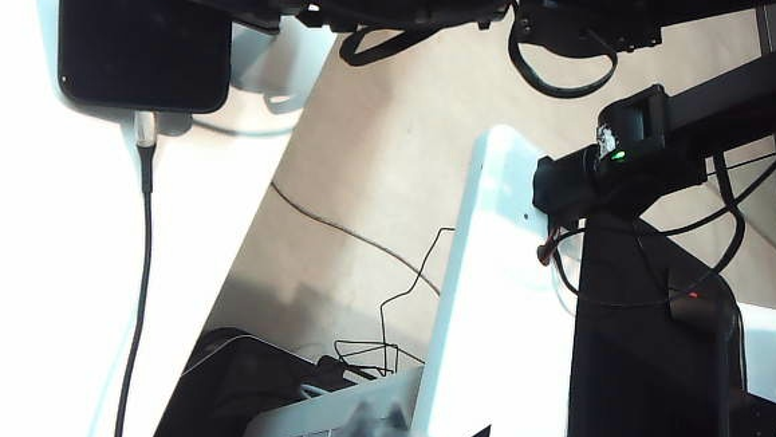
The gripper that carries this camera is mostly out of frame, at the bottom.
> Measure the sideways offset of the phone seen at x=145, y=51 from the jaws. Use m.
left by 0.15 m
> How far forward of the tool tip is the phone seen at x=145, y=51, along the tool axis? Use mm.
246 mm
